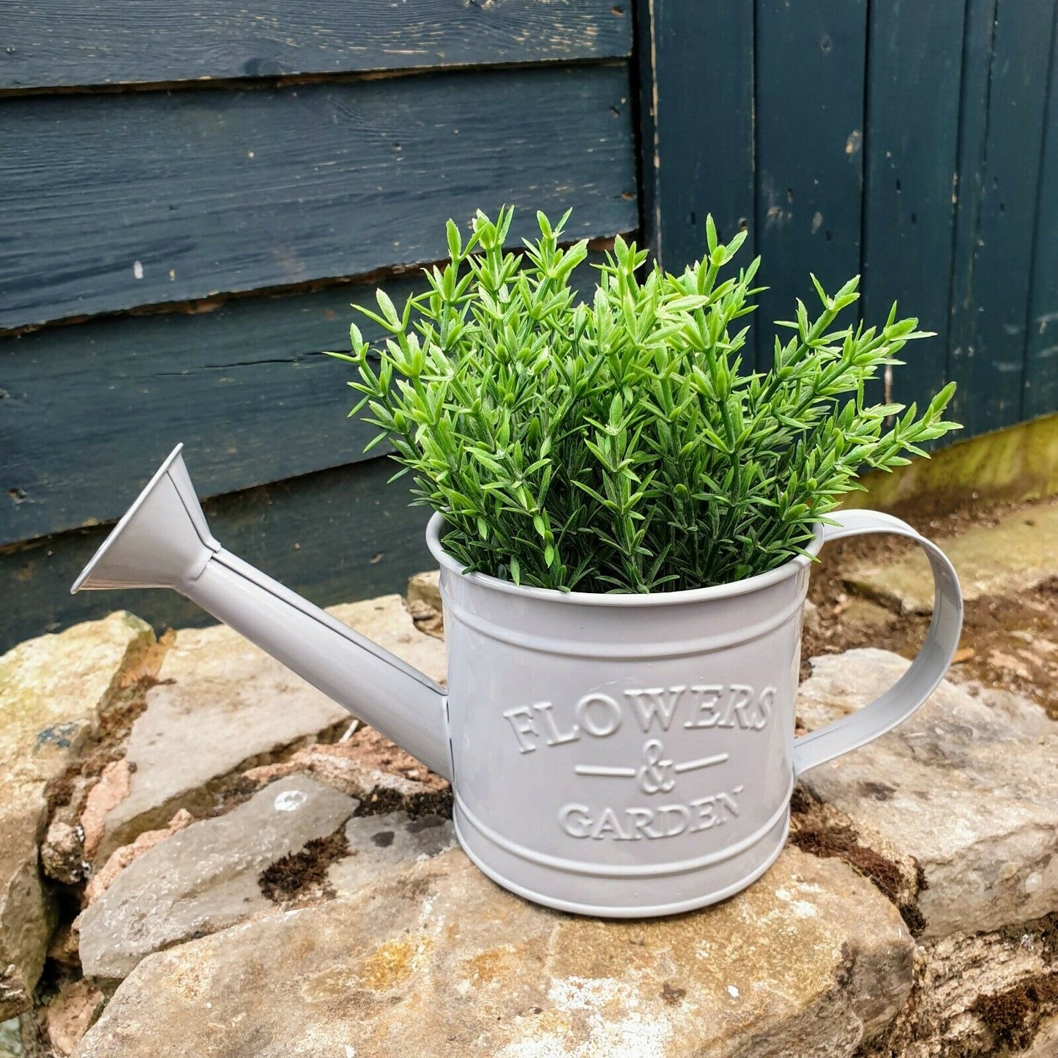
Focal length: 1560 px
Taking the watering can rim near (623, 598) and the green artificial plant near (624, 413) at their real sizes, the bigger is the green artificial plant.
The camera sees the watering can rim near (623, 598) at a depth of 476 mm.
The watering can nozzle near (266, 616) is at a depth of 527 mm.
